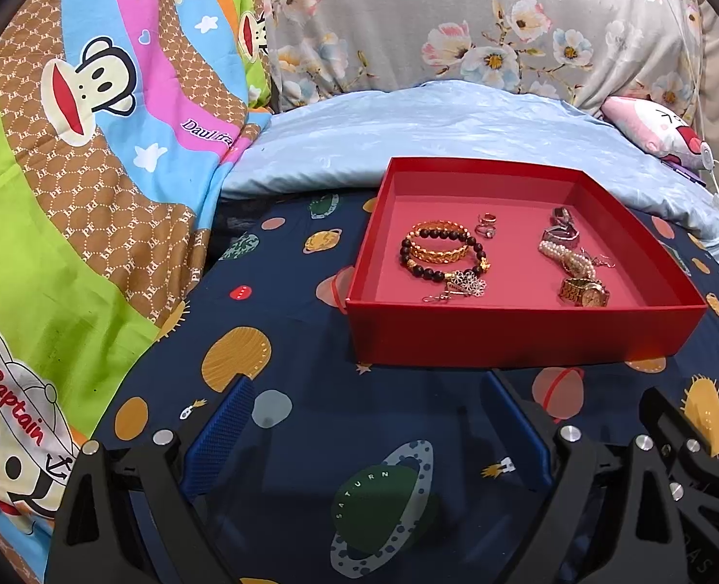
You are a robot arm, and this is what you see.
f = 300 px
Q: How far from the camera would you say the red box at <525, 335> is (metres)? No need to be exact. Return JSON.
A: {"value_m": 0.13}
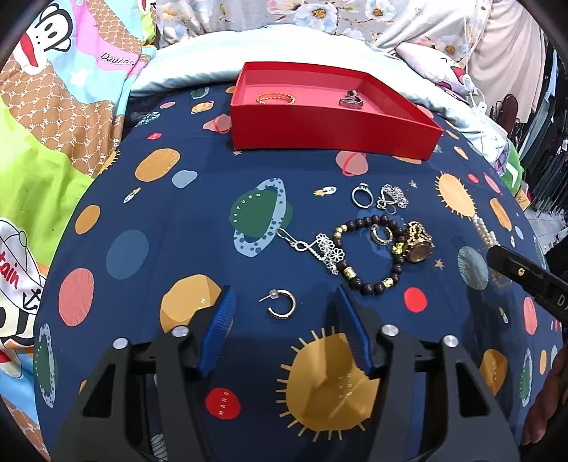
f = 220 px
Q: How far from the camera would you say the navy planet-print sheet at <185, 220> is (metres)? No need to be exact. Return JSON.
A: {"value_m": 0.15}
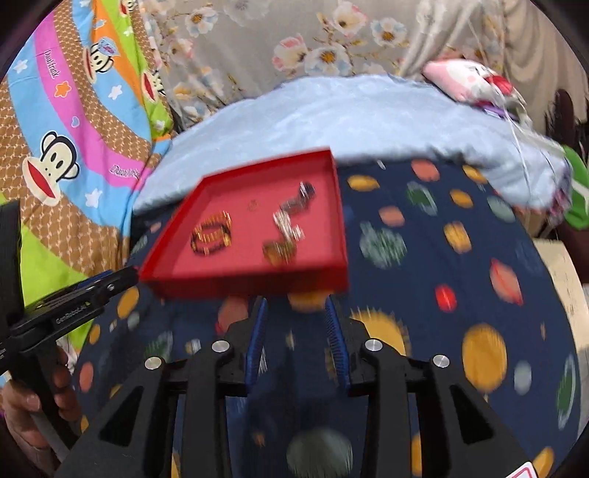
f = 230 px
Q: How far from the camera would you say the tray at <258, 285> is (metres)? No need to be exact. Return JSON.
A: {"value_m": 0.21}
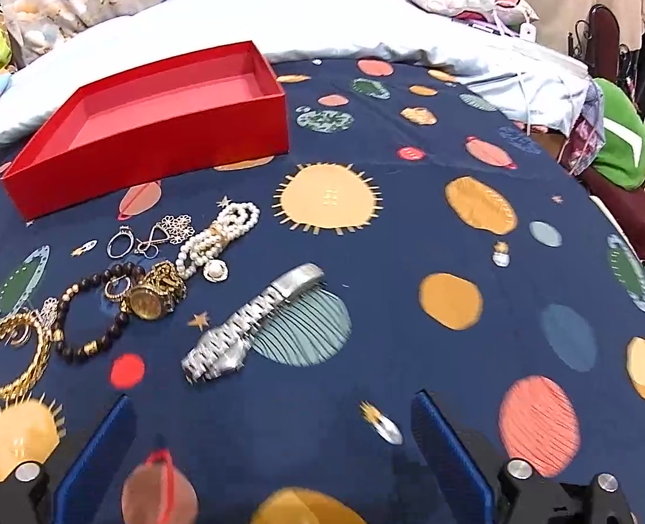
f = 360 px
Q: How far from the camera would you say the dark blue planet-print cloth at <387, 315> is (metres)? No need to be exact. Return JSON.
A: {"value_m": 0.18}
